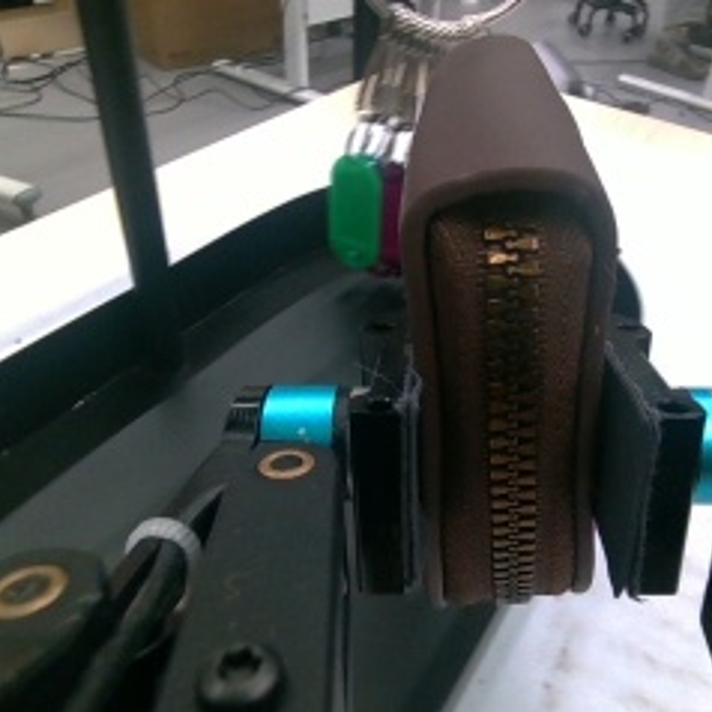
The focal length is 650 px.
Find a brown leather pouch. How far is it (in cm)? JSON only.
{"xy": [510, 249], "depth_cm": 7.9}
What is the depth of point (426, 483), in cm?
9.1
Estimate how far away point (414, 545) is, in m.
0.09
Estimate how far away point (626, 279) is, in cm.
25.1
